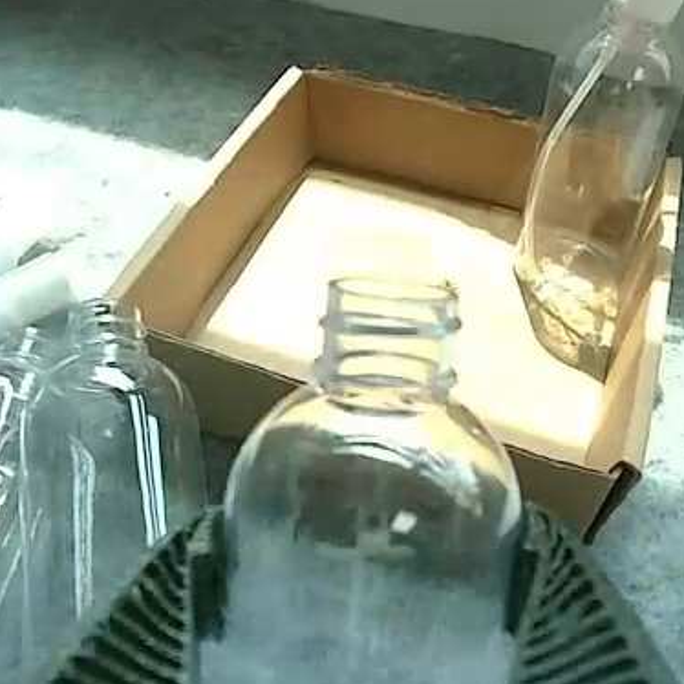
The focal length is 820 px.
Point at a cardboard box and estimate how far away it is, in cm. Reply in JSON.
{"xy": [350, 176], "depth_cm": 34.7}
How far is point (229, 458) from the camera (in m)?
0.248
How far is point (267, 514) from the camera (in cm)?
11.3
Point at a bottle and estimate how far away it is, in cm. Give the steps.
Position in the image: (355, 675)
Edge pixels: (230, 538), (509, 559)
Size in the image = √((509 − 230)² + (559 − 538)²) = 280 px
Actual size ≈ 3.9 cm
Distance = focal length × actual size / size in the image = 820 × 3.9 / 280 = 11.4 cm
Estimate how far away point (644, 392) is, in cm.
22.8
